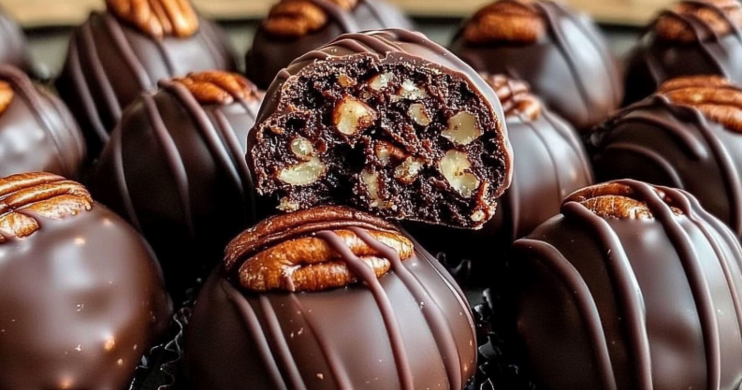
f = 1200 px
**Question:** Estimate the distance from the camera to the whole pecan on truffle @ (311, 252).
**Answer:** 150 millimetres

**Question:** Estimate the distance from the camera to the chocolate-covered truffle @ (382, 133).
**Answer:** 162 millimetres

**Question:** Estimate the distance from the camera to the ball with pecan garnish @ (182, 170).
**Answer:** 177 millimetres

**Question:** Estimate the distance from the camera to point (118, 160).
**Answer:** 183 millimetres

**Question:** Estimate the distance from the camera to point (284, 119).
**Answer:** 157 millimetres

**Question:** Estimate the distance from the camera to point (734, 177).
**Answer:** 180 millimetres

